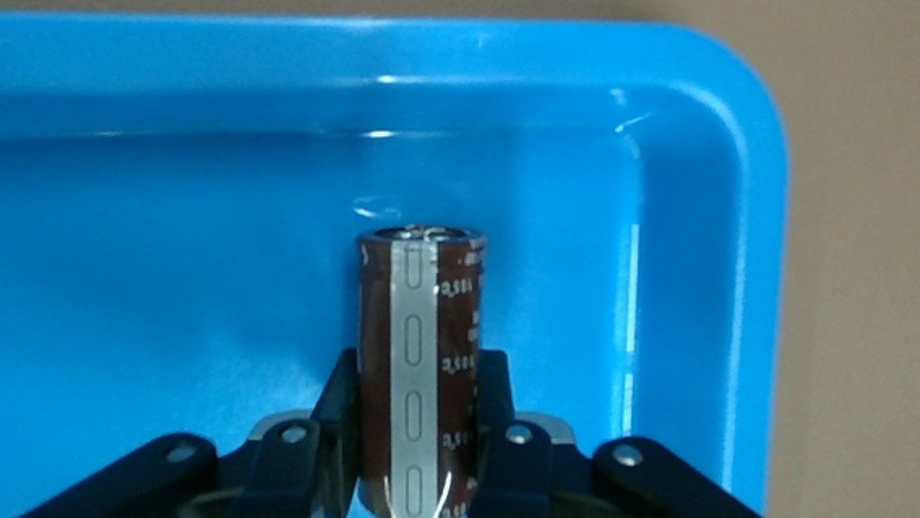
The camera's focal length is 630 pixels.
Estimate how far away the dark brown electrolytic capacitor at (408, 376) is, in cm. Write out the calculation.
Physical size ≈ 2.5 cm
Edge pixels: (361, 376), (476, 376)
Apparent size = 476 − 361 = 115 px
Depth = focal length × physical size / apparent size = 630 × 2.5 / 115 = 13.7 cm
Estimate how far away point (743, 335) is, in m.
0.15
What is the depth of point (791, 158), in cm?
18.9
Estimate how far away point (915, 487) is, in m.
0.22
